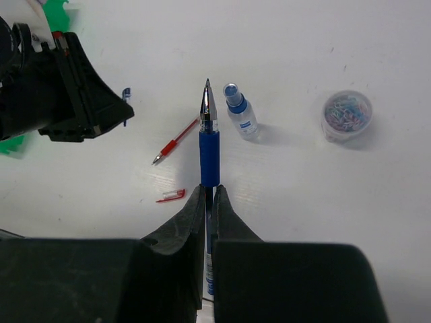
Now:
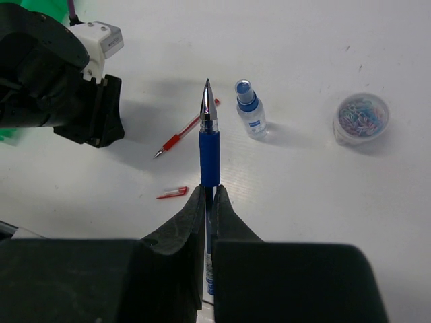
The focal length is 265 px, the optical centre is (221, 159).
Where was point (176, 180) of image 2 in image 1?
[175, 183]
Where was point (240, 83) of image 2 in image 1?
[228, 86]
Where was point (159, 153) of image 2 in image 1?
[158, 158]
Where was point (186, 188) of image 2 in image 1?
[185, 191]
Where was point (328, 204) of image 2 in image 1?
[321, 198]
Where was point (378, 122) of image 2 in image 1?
[363, 118]
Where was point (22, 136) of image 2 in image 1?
[27, 149]
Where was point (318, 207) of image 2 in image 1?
[311, 202]
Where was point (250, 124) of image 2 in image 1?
[241, 126]
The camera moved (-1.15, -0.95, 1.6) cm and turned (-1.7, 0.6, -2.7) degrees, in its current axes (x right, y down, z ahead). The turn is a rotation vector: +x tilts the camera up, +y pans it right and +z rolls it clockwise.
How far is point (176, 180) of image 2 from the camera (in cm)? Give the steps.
In image 1: (175, 183)
Lens distortion: small
Corrected for the turn = (175, 183) rotated by (1.7, -0.6, 2.7) degrees = (171, 173)
Disparity in y = 173 - 180 = -7 px, too small to triangulate
Depth ~ 40.3 cm
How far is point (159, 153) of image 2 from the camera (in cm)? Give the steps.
In image 1: (158, 158)
Lens distortion: small
Corrected for the turn = (158, 158) rotated by (1.7, -0.6, 2.7) degrees = (155, 147)
Disparity in y = 147 - 153 = -6 px, too small to triangulate
Depth ~ 41.7 cm
